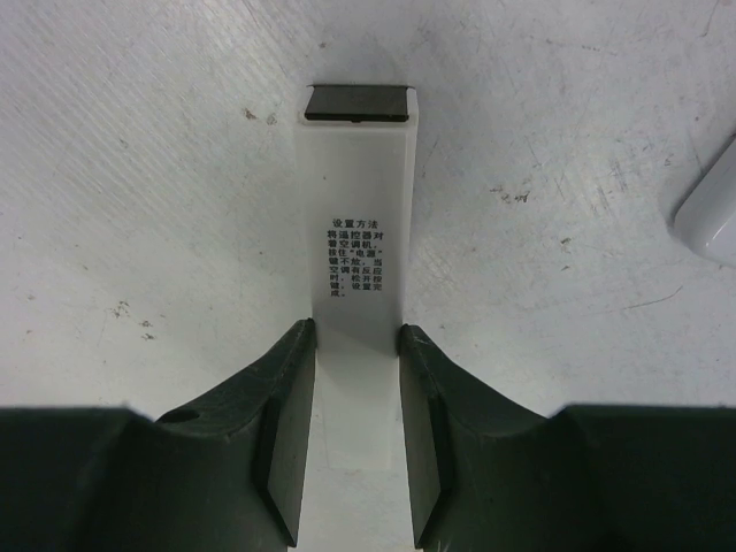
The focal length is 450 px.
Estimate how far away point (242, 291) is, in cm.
16.9
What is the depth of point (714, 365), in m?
0.18
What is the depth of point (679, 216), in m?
0.14
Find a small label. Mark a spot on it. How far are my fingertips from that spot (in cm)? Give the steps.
Where the fingertips would meet: pixel (356, 331), depth ~ 14.9 cm
Small label: pixel (353, 240), depth ~ 12.1 cm
Ahead = object depth - fingertip depth = 12.1 - 14.9 = -2.8 cm
Right of the fingertips ~ 0.0 cm
Down from the fingertips ~ -2.8 cm
Distance = sqrt(ahead**2 + right**2 + down**2) = sqrt((-2.8)**2 + 0.0**2 + (-2.8)**2) = 4.0 cm
